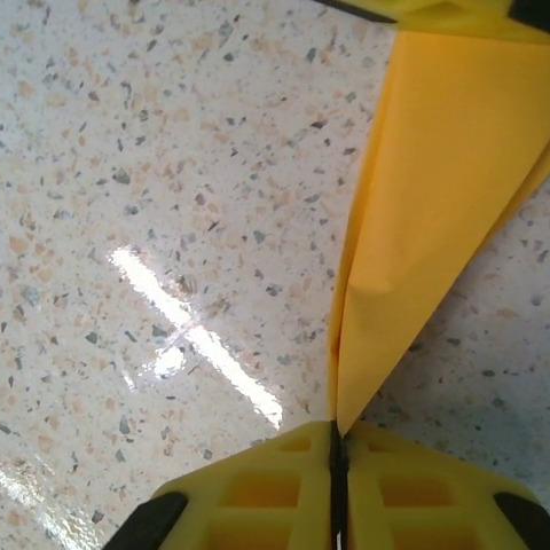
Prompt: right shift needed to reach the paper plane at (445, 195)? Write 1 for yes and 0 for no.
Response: 1

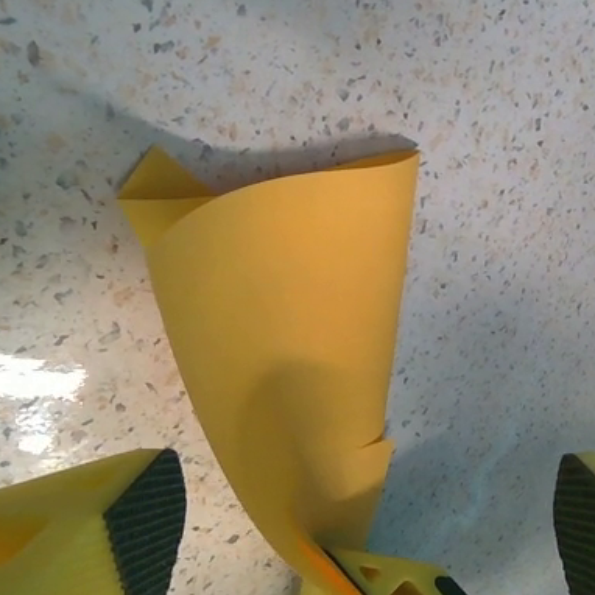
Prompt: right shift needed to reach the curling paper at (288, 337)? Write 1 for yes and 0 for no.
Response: 0

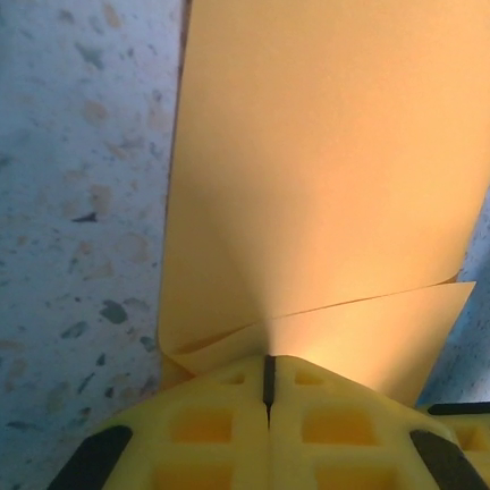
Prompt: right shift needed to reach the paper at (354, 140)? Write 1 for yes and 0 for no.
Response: 1

